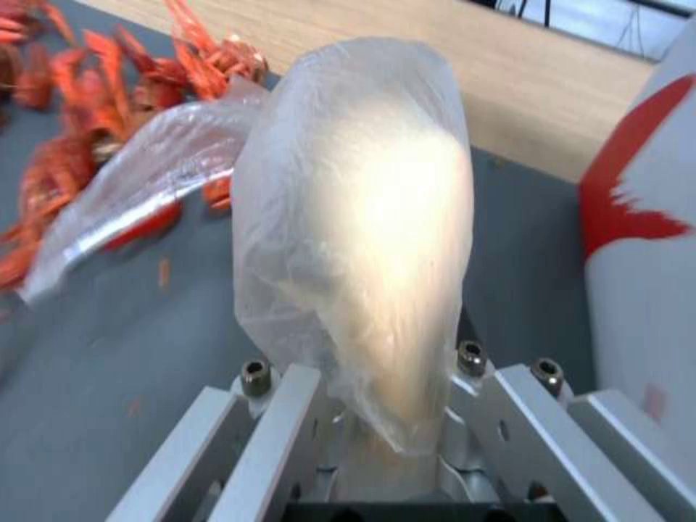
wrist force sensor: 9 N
Distance of the spot at pixel 21,85 from the lens? [cm] Roughly is fine. Tell me briefly. 23 centimetres or so.
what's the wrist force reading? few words 9 N
How much deeper does the spot at pixel 551,289 sit in the image than the spot at pixel 659,374? [cm] Roughly is fine. Tell me briefly. That's about 10 centimetres.
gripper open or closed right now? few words looks closed
what is the distance from camera to the spot at pixel 607,239 minus the distance to the spot located at 644,239
[cm] Roughly is fine. Tell me briefly. My estimate is 4 centimetres.
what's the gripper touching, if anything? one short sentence Thin clear plastic is covering the end of the gripper.
Could you figure out which of the spot at pixel 121,321 and the spot at pixel 517,88 is farther away? Tell me briefly. Probably the spot at pixel 517,88.
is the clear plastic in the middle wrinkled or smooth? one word Wrinkled
